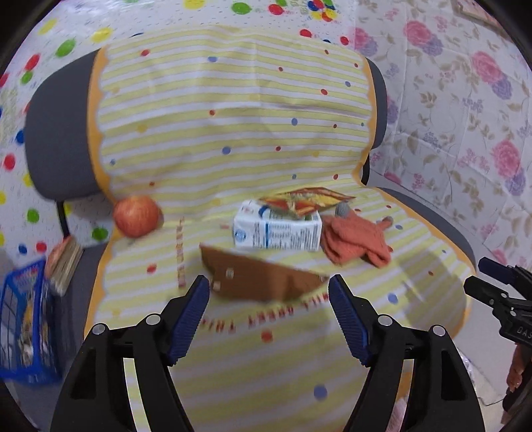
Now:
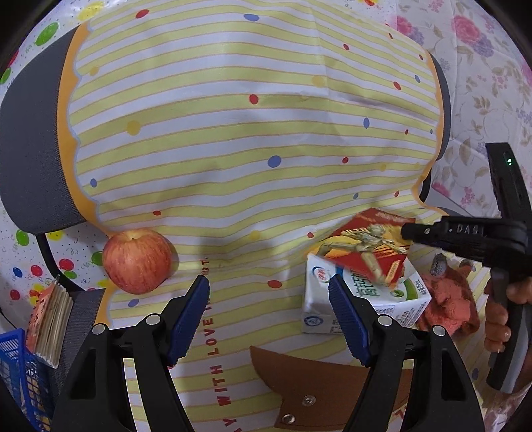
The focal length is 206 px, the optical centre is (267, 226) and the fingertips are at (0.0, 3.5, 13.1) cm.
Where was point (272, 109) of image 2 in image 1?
[223, 117]
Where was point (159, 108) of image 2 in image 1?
[158, 118]
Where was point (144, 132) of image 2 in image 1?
[148, 131]
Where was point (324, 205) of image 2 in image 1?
[266, 181]
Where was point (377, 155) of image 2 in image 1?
[308, 144]
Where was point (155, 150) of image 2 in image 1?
[154, 142]
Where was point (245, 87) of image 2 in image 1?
[207, 106]
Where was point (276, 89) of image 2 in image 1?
[225, 105]
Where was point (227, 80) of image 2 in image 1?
[197, 102]
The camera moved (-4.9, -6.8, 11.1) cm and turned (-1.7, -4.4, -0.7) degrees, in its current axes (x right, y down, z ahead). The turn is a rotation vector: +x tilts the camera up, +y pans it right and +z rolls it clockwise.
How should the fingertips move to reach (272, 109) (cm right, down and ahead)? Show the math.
In image 1: (223, 117)
Lens distortion: too large to triangulate
Depth by eye ≈ 16.8 cm
Right of the camera ≈ 0.4 cm
Down from the camera ≈ -10.9 cm
From the fingertips = (right, down, depth) − fingertips = (0.4, -10.9, 16.8) − (0.0, 3.5, 13.1) = (0.4, -14.4, 3.7) cm
Between the fingers? no
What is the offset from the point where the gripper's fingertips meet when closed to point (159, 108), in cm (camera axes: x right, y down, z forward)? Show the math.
In image 1: (158, 118)
Lens distortion: too large to triangulate
Depth by eye ≈ 13.7 cm
Right of the camera ≈ -9.3 cm
Down from the camera ≈ -10.2 cm
From the fingertips = (right, down, depth) − fingertips = (-9.3, -10.2, 13.7) − (0.0, 3.5, 13.1) = (-9.3, -13.7, 0.6) cm
Between the fingers? no
